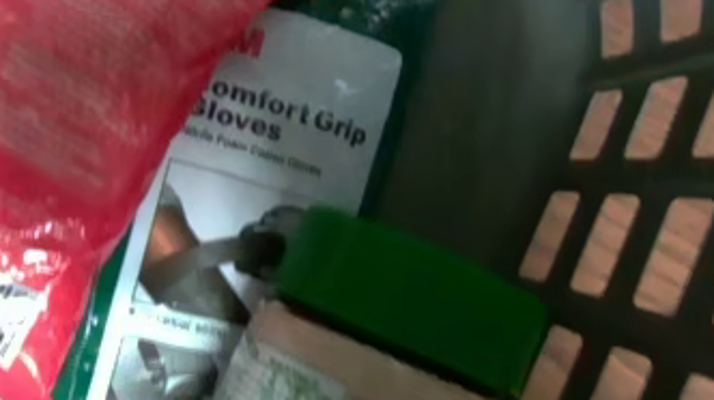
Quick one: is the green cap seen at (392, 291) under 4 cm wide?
yes
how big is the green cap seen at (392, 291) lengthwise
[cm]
I'd say 6.4 cm.
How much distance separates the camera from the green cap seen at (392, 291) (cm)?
Somewhere near 15.1 cm.
